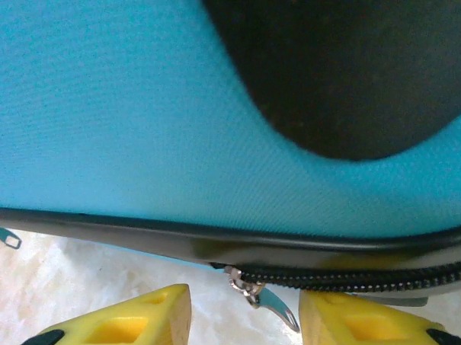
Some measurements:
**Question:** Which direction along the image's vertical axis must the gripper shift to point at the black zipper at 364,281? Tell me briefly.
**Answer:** Looks like up.

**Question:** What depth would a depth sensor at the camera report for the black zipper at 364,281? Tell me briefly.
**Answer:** It's about 7 cm away.

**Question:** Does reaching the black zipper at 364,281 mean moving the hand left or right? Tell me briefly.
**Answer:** From what I can see, right.

